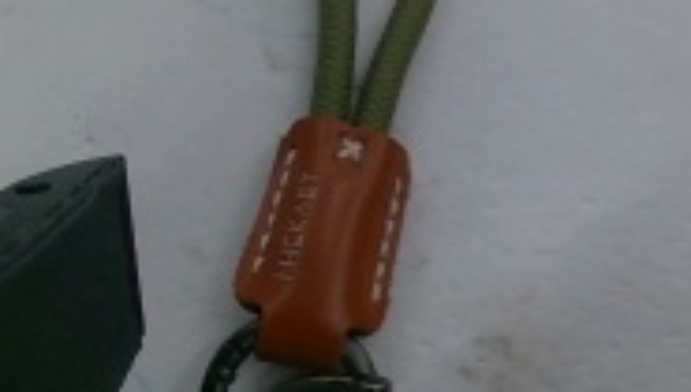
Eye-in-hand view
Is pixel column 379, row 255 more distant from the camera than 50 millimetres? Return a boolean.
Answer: True
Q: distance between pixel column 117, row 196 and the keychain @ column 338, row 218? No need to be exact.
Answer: 43 millimetres.
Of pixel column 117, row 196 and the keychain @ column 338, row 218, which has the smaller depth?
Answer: Pixel column 117, row 196.
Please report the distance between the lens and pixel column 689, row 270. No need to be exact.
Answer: 144 millimetres.
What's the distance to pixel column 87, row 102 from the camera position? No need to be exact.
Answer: 153 millimetres.
